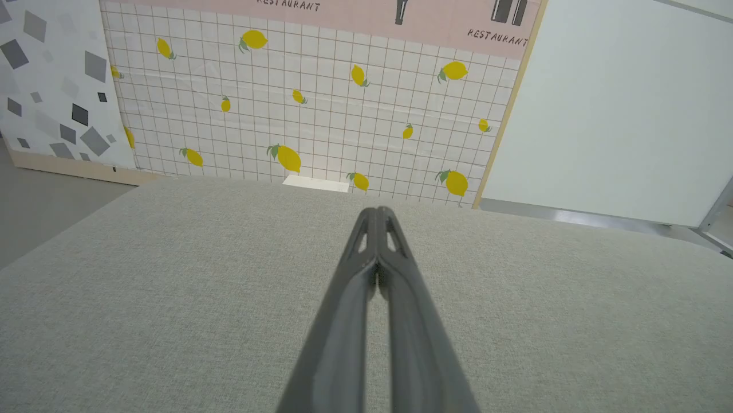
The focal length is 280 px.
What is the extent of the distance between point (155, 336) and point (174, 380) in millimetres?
45

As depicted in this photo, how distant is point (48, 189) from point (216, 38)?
2.926 ft

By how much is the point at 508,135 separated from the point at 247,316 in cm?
113.0

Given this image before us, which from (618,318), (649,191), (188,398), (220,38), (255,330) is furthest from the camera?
(649,191)

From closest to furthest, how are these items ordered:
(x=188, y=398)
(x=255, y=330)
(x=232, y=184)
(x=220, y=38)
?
(x=188, y=398) < (x=255, y=330) < (x=232, y=184) < (x=220, y=38)

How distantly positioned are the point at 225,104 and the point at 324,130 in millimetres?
334

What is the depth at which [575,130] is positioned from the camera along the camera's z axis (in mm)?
1074

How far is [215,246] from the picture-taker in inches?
12.73

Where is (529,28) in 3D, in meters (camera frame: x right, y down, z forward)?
(0.471, -0.474, 0.781)

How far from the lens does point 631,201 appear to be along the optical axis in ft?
3.938

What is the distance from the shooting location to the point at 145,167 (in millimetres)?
1046

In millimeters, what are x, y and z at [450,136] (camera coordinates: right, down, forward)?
(284, -197, 929)

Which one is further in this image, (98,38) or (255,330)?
(98,38)

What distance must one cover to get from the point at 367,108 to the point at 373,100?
29 millimetres

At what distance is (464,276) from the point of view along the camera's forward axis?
32.5cm

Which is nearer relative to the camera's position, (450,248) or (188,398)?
(188,398)

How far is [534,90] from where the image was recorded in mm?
1016

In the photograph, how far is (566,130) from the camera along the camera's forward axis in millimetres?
1075

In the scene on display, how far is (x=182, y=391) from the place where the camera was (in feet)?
0.622

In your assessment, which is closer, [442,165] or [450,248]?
[450,248]

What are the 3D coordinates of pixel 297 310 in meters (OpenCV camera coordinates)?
(-0.062, 0.106, 0.260)

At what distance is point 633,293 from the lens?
33.0 centimetres

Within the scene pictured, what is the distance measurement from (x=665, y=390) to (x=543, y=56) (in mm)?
1052
